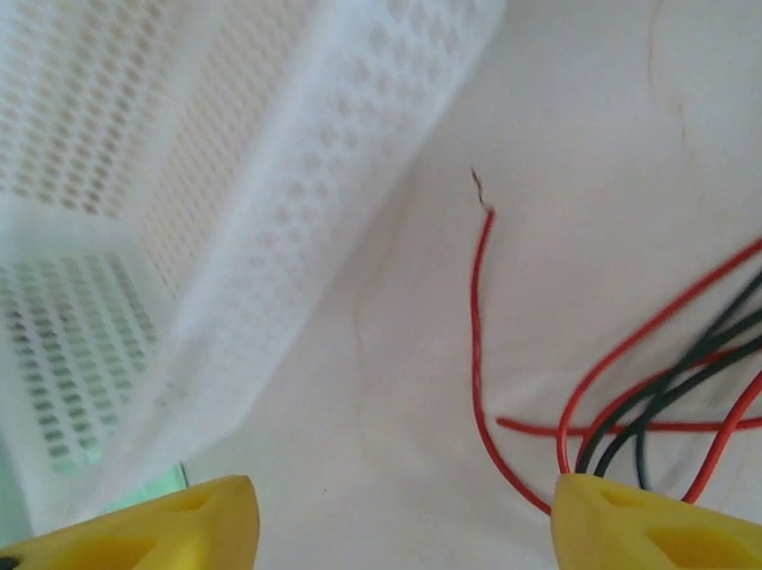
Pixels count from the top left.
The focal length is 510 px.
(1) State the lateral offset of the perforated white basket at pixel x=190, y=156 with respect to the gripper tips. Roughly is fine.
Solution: 14 centimetres left.
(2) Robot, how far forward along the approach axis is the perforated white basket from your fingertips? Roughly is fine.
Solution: 27 centimetres.
